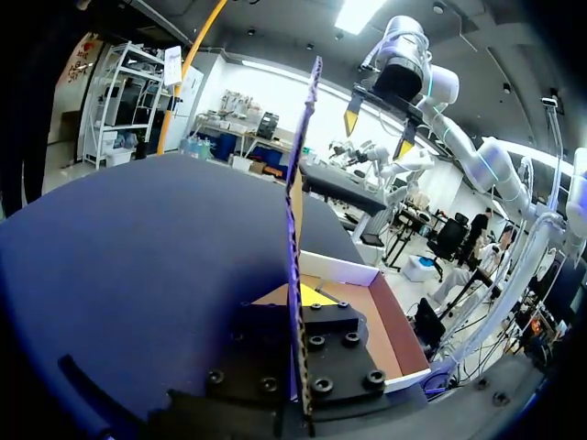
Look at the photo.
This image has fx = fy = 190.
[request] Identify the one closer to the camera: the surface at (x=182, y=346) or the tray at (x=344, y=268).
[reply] surface at (x=182, y=346)
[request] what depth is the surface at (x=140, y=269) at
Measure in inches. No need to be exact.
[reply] 6
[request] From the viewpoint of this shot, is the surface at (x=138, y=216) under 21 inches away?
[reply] Yes
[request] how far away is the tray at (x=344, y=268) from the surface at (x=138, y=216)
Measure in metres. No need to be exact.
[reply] 0.34
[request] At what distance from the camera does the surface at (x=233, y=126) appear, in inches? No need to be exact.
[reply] 157
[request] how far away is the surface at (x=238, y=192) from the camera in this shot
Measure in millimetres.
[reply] 494
